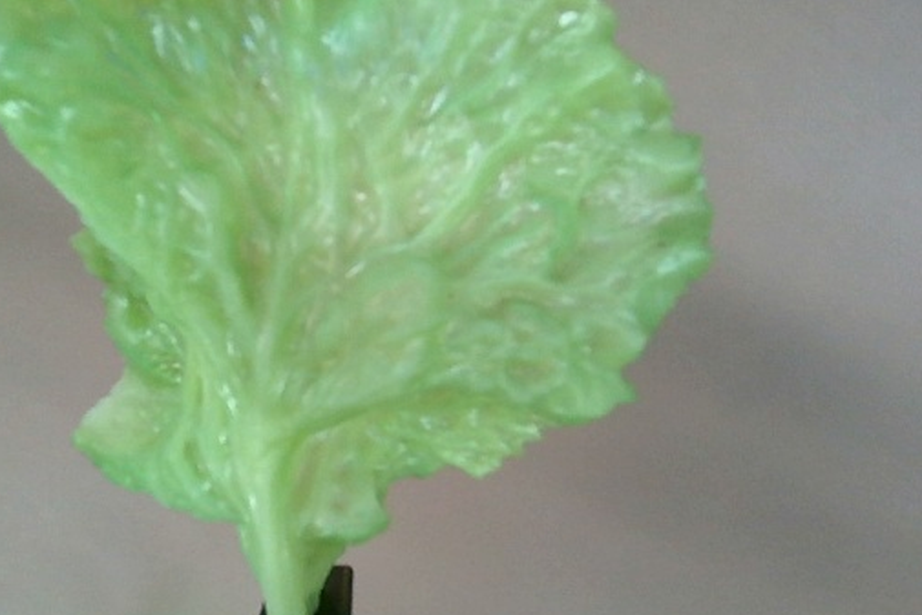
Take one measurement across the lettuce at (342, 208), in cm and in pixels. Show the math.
Real size ≈ 9.0 cm
Edge pixels: (123, 355), (612, 29)
Size in pixels = √((612 − 123)² + (355 − 29)²) = 588 px
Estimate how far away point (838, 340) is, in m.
0.414
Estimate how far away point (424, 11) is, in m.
0.091
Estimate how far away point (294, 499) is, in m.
0.121
